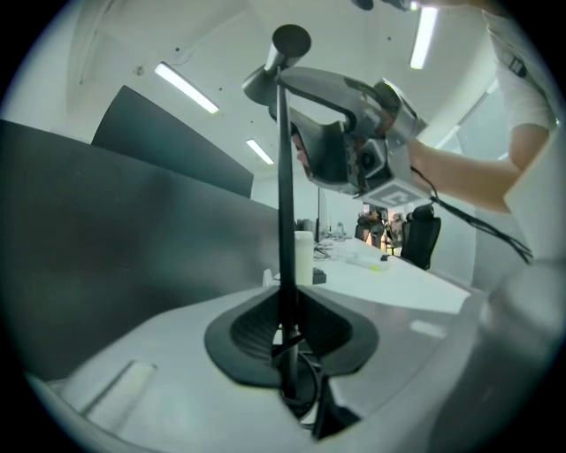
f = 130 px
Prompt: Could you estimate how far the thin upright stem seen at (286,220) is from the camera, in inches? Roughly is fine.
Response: 4

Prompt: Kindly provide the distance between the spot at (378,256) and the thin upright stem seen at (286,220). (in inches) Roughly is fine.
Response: 37

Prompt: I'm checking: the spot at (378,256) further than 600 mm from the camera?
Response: Yes.

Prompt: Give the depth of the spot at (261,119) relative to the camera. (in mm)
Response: 2710

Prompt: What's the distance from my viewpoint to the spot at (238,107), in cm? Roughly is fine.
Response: 224

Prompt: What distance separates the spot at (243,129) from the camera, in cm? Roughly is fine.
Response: 294

